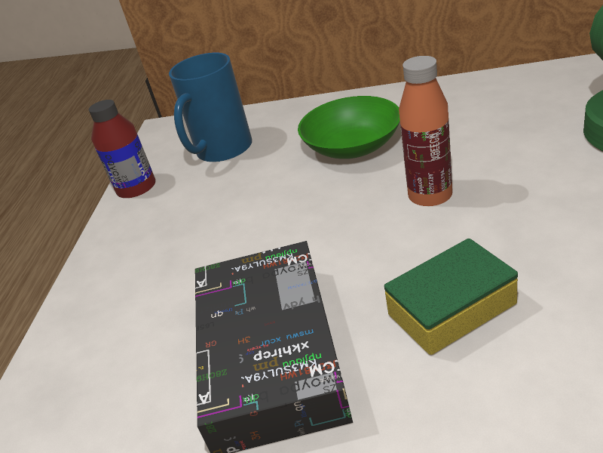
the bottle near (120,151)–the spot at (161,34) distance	30 centimeters
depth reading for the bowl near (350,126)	78 centimeters
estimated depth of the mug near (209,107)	74 centimeters
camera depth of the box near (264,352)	46 centimeters
